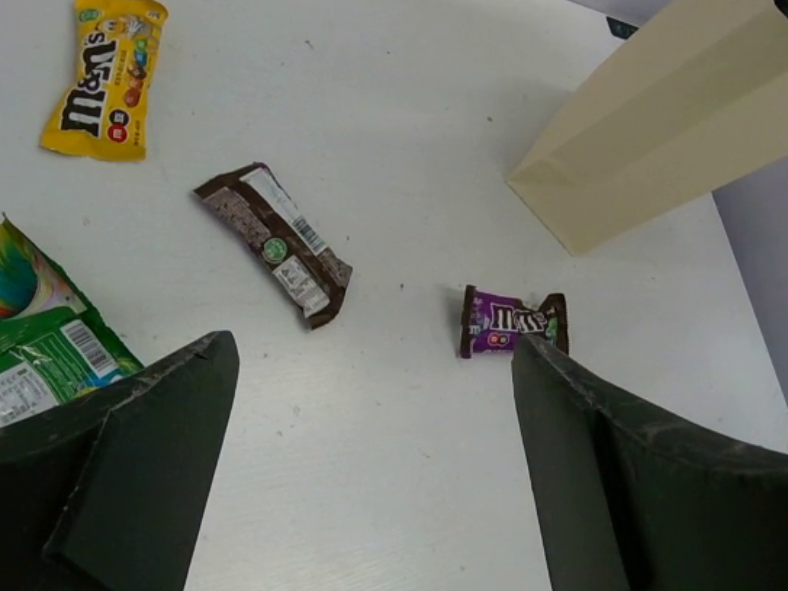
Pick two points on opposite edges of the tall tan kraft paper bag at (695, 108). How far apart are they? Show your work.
True size ~ 15.7 cm
Edges: (634, 36), (750, 172)
Size in pixels = sqrt((750 - 634)**2 + (172 - 36)**2) = 179 px
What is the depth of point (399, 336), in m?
0.470
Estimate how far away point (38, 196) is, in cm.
36.7
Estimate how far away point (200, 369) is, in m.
0.124
